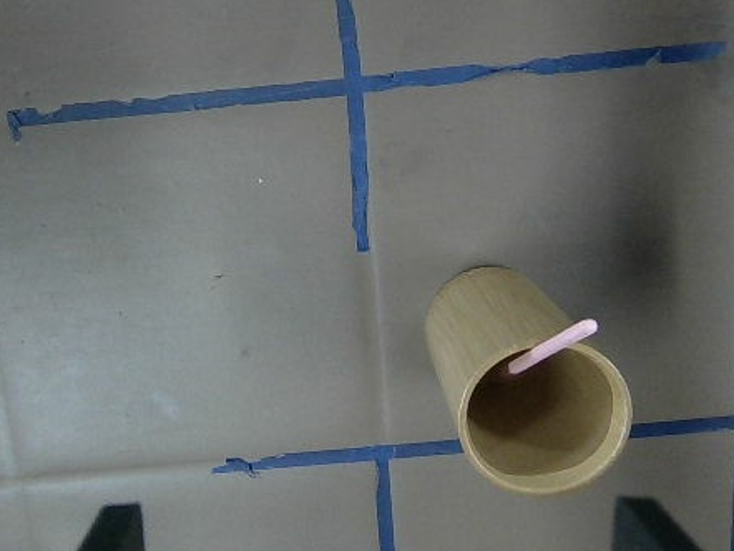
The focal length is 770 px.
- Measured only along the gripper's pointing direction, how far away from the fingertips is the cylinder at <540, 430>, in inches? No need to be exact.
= 10
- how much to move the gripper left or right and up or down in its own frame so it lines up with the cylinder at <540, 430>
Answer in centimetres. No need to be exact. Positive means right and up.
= 11, -7
